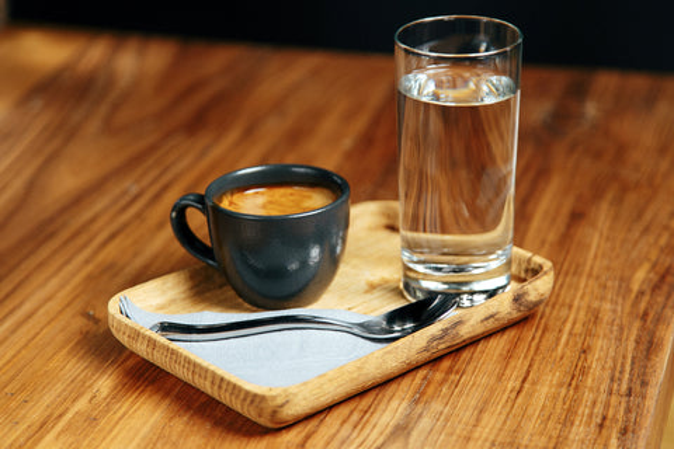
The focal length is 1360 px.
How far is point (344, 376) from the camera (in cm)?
52.9
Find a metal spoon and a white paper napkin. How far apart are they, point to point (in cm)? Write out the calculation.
Metal spoon: at (296, 322), depth ≈ 56.1 cm
White paper napkin: at (271, 347), depth ≈ 54.9 cm
Gap in the image plane ≈ 1.4 cm
Depth gap = 56.1 - 54.9 = 1.2 cm
Total distance = sqrt(gap in the image plane^2 + depth gap^2) = sqrt(1.4^2 + 1.2^2) = 1.8 cm
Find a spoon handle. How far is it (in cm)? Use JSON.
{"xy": [257, 329], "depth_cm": 55.9}
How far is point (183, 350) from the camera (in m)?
0.544
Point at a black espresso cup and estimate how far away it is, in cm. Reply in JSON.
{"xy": [270, 239], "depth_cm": 57.2}
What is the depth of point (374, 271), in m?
0.629
